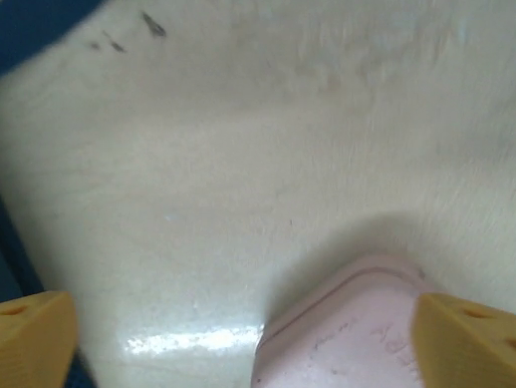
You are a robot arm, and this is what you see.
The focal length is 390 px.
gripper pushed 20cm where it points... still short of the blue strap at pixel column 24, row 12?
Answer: no
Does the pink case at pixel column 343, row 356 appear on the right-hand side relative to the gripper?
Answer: yes
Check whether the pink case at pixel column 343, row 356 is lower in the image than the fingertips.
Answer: yes
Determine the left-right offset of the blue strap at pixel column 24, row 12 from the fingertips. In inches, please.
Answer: left: 3.3in
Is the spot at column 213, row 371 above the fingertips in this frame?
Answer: no
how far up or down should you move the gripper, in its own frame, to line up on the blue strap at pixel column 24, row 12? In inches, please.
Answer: up: 2.3in
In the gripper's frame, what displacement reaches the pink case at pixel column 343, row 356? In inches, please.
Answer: right: 1.2in; down: 1.3in; forward: 0.5in
